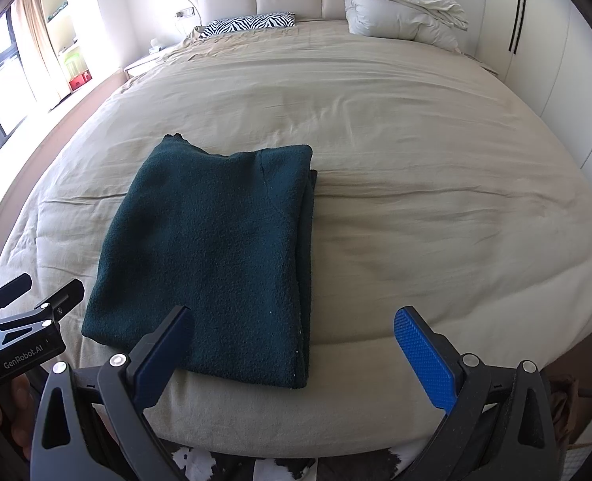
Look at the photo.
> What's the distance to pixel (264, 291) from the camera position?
around 16.6 cm
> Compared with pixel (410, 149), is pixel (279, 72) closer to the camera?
no
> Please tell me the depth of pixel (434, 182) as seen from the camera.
around 27.4 cm
